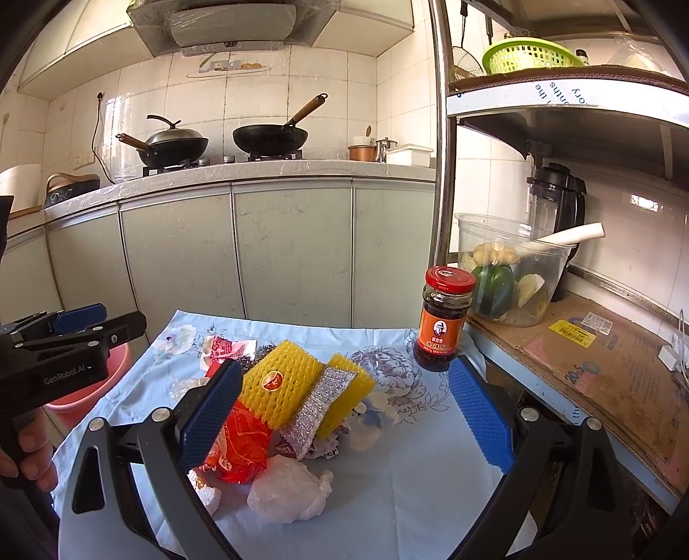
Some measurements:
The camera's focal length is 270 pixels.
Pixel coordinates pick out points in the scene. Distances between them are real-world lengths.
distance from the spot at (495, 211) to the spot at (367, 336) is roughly 653 millimeters
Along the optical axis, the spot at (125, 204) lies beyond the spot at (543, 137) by 156 millimeters.
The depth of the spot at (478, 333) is 391 millimeters.
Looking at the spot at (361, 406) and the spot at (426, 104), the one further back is the spot at (426, 104).
